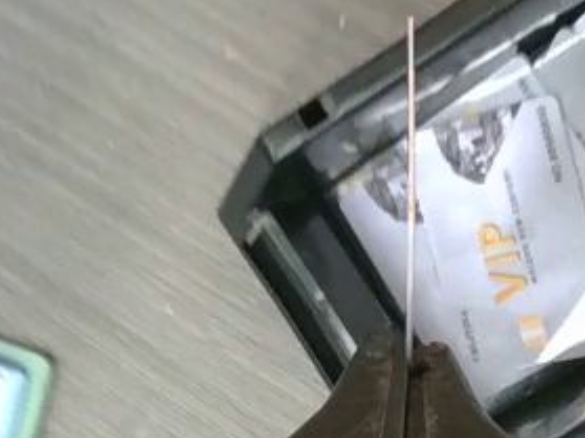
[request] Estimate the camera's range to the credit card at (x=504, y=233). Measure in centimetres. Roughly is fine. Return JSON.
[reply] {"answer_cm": 29}
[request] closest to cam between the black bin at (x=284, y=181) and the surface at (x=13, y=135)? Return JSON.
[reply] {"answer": "black bin at (x=284, y=181)"}
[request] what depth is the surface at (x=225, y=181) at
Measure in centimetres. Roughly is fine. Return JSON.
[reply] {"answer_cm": 33}
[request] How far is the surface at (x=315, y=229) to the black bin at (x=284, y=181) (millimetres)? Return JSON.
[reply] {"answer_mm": 42}
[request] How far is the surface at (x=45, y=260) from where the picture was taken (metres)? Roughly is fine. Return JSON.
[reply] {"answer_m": 0.36}
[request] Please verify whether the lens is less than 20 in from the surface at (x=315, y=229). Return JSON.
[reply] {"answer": true}
